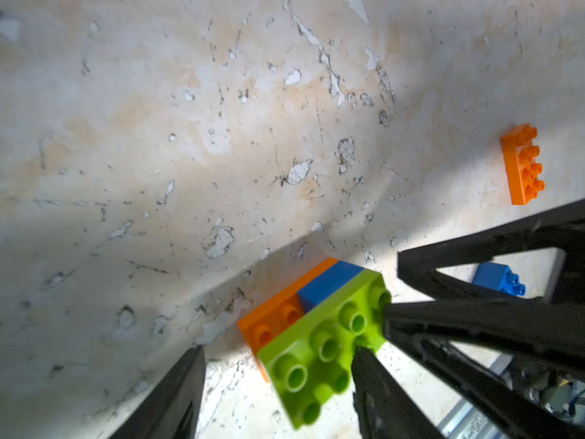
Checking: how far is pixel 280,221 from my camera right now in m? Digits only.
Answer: 0.132
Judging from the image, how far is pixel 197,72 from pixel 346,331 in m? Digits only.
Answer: 0.125
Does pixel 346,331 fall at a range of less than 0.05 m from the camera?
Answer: No.
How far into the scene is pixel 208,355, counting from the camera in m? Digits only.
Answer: 0.116
